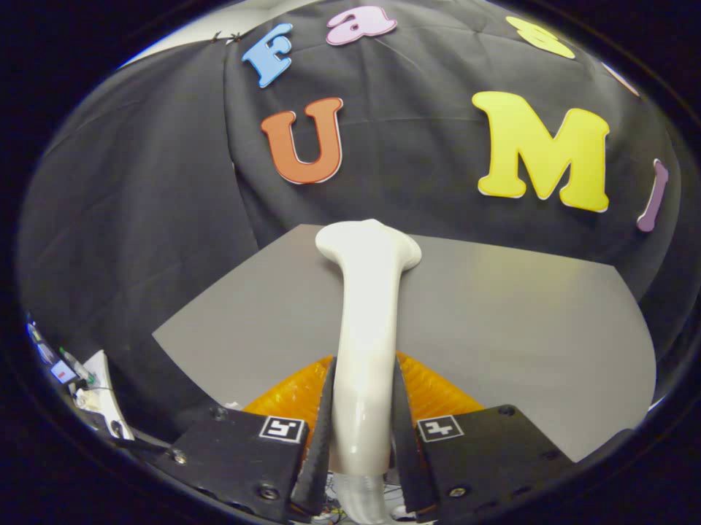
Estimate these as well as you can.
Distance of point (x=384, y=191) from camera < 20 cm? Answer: nope
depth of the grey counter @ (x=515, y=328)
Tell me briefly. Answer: 15.4 cm or so.
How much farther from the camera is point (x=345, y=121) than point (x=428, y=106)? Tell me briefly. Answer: 9.7 cm behind.
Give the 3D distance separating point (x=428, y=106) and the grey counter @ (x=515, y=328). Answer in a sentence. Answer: I'd say 53.0 cm.
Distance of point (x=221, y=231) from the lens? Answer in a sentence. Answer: Its depth is about 71.7 cm.
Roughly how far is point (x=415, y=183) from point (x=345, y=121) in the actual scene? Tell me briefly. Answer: Just about 25.9 cm.
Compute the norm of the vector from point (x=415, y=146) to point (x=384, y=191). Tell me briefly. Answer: Just about 15.8 cm.
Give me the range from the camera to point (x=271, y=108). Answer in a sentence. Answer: Point (x=271, y=108) sits about 52.7 cm away.
